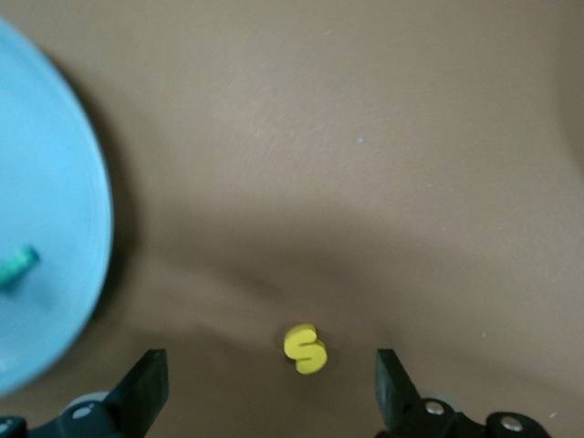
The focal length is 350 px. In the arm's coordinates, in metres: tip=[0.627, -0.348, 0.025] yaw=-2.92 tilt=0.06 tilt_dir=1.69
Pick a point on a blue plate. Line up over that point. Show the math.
Blue plate: pixel (56, 195)
Going straight down, the gripper lands at: (276, 327)
Offset right in the picture ≈ -0.109 m
Offset up in the picture ≈ 0.075 m
Picture right, in the arm's axes = (cos(yaw), sin(yaw)) = (cos(-2.92), sin(-2.92)) = (-0.976, -0.220)
Picture up, in the arm's axes = (-sin(yaw), cos(yaw)) = (0.220, -0.976)
Move = offset right × picture right + offset up × picture up = -0.109 × (-0.976, -0.220) + 0.075 × (0.220, -0.976) = (0.123, -0.049) m
Target = tip + move = (0.627, -0.348) + (0.123, -0.049) = (0.750, -0.397) m
Distance to move = √(0.123² + (-0.049)²) = 0.132 m
Lined up already (within 0.02 m)? 0.132 ≥ 0.02, so no
